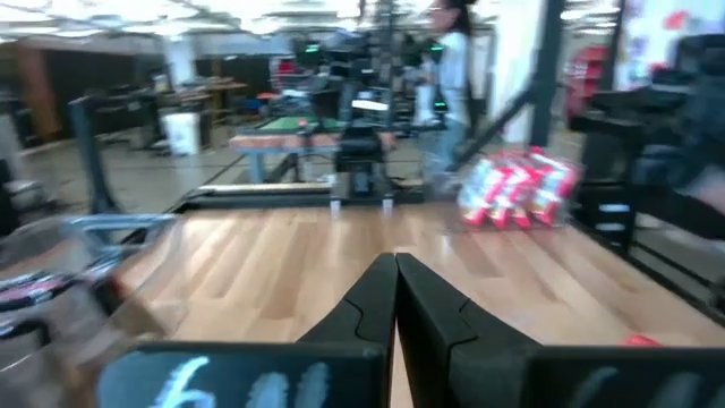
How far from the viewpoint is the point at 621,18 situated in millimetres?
2955

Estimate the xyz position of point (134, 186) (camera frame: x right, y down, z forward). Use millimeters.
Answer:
(-2509, -227, 3960)

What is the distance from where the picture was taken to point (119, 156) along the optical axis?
5.165m

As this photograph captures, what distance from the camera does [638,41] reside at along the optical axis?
282.5cm

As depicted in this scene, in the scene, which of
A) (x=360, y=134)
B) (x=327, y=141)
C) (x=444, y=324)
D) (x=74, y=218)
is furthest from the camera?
(x=327, y=141)

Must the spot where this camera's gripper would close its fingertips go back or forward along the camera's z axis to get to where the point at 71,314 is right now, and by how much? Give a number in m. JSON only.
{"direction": "forward", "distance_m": 0.156}

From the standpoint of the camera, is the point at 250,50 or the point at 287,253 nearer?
the point at 287,253

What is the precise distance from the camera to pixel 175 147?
5.258m

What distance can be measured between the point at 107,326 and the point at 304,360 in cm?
34.1

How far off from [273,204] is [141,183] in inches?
158.87

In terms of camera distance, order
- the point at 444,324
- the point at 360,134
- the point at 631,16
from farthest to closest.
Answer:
the point at 631,16 → the point at 360,134 → the point at 444,324

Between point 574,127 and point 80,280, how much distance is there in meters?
0.916

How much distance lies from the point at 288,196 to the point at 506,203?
1.429ft

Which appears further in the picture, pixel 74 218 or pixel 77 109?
pixel 77 109

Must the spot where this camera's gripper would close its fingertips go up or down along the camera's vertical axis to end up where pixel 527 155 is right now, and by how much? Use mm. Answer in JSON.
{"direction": "up", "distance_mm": 117}

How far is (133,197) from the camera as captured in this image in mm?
3631

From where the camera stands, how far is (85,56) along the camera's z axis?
4.735 meters

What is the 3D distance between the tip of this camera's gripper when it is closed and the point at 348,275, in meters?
0.390

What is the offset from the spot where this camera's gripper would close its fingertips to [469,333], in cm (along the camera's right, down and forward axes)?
(0.7, 0.2, -4.8)

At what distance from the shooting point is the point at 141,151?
5.304 meters

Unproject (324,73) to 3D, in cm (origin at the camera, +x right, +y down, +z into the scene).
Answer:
(-6.5, -21.5, 58.7)

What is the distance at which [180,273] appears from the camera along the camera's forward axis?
407 millimetres

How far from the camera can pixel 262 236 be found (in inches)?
24.52

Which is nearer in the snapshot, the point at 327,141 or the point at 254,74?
the point at 327,141

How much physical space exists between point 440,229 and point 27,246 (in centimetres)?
54.7

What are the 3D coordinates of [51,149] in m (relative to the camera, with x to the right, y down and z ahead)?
(-4.028, -0.748, 4.662)

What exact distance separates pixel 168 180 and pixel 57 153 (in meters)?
1.885
